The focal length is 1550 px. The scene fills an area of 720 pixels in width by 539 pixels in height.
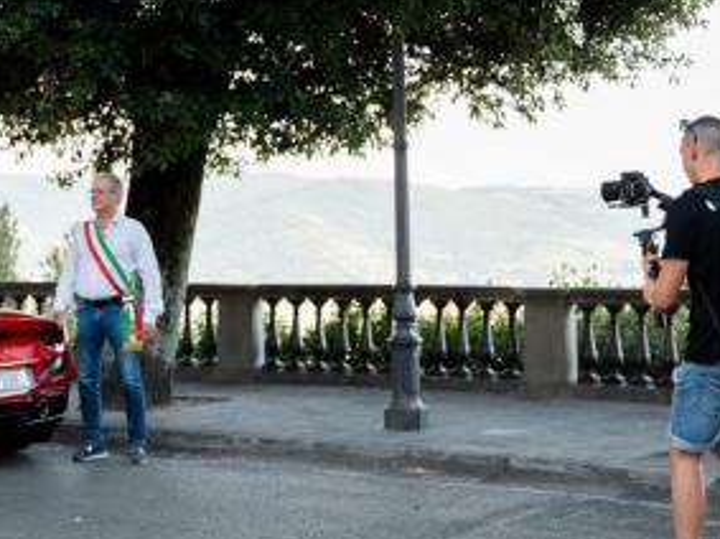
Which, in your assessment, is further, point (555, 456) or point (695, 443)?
point (555, 456)

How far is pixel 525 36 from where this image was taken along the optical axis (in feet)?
53.9

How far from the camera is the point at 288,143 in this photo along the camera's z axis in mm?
13916

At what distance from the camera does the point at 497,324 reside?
52.3 ft

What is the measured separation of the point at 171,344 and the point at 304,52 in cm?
318

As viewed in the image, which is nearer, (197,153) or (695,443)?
(695,443)

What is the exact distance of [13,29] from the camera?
1205 centimetres

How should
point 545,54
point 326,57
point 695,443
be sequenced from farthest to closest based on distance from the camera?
1. point 545,54
2. point 326,57
3. point 695,443

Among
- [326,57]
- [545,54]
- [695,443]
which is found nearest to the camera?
[695,443]

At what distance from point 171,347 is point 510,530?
21.2ft

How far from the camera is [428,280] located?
16.8 metres

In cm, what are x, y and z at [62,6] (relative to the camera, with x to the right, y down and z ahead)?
(-242, -214, 1239)

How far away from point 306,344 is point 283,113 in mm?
4215

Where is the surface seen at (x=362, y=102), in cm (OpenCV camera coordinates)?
(2, -152, 1406)

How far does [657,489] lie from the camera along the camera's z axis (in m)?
10.2

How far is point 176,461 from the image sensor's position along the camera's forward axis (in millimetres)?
11498

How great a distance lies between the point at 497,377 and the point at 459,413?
6.39ft

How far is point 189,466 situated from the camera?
1116cm

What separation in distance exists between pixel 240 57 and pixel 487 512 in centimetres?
526

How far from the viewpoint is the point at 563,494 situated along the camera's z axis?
1002 cm

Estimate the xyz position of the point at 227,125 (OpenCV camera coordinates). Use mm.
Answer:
(-1198, -1300, 13929)

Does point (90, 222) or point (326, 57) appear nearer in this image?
point (90, 222)

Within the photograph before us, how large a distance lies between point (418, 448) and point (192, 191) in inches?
174
